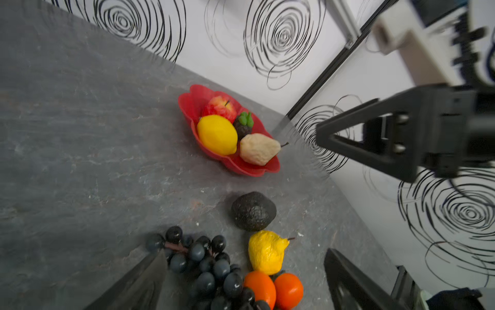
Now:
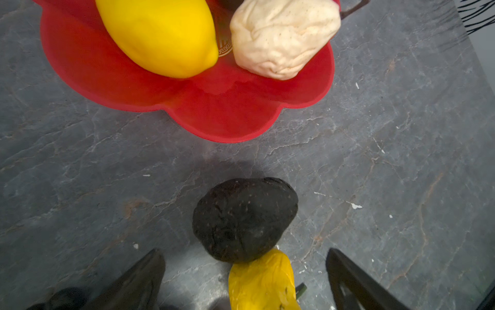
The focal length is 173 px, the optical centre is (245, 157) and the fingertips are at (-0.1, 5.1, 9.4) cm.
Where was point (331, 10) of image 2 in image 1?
[278, 143]
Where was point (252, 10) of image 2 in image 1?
[251, 138]
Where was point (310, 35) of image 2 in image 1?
[271, 149]
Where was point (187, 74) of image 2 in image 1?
[225, 153]
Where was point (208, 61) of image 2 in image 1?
[233, 151]
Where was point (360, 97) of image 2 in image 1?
[290, 185]
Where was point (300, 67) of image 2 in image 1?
[267, 161]
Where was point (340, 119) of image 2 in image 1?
[284, 191]
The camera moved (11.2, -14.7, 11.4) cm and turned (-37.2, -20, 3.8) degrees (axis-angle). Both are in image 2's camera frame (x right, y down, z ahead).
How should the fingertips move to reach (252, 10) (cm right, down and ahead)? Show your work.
In image 1: (251, 138)
Lens distortion: small
With the camera's turn undone = (251, 138) rotated by (37.2, 20, -3.8) degrees = (326, -22)
Disparity in x = 326 - 252 = 74 px
Pixels from centre = 326 - 245 = 81 px
Depth = (focal length × move right - pixels from centre × move ahead) / disparity = (173 × 11.2 - 81 × 11.4) / 74 = (1937.6 - 923.4) / 74 = 1014.2 / 74 = 13.7 cm
Right of the camera ≈ 0.5 cm
Down from the camera ≈ -10.9 cm
Offset = (right, down, depth) - fingertips = (0.5, -10.9, 13.7) - (-0.1, 5.1, 9.4) = (0.6, -16.0, 4.3) cm
Between the fingers? no
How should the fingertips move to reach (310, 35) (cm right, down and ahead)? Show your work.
In image 1: (271, 149)
Lens distortion: small
With the camera's turn undone = (271, 149) rotated by (37.2, 20, -3.8) degrees = (357, -8)
Disparity in x = 357 - 310 = 47 px
Pixels from centre = 357 - 245 = 112 px
Depth = (focal length × move right - pixels from centre × move ahead) / disparity = (173 × 11.2 - 112 × 11.4) / 47 = (1937.6 - 1276.8) / 47 = 660.8 / 47 = 14.1 cm
Right of the camera ≈ 5.2 cm
Down from the camera ≈ -9.4 cm
Offset = (right, down, depth) - fingertips = (5.2, -9.4, 14.1) - (-0.1, 5.1, 9.4) = (5.3, -14.5, 4.7) cm
Between the fingers? no
